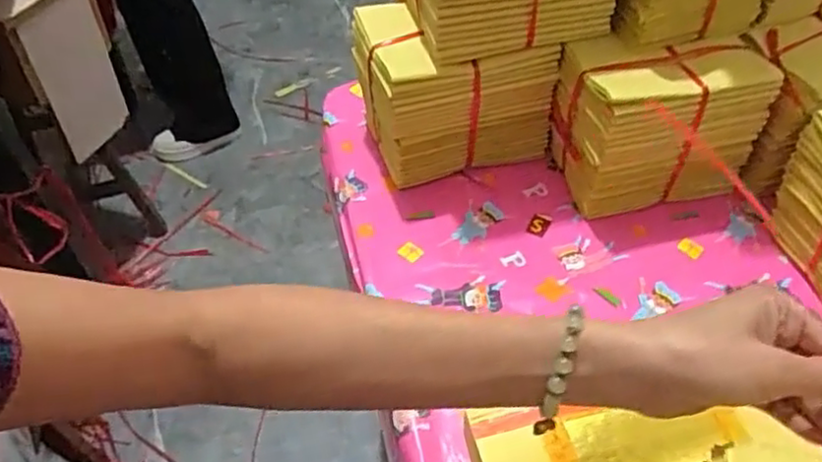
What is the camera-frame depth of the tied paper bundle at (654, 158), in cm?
63.8
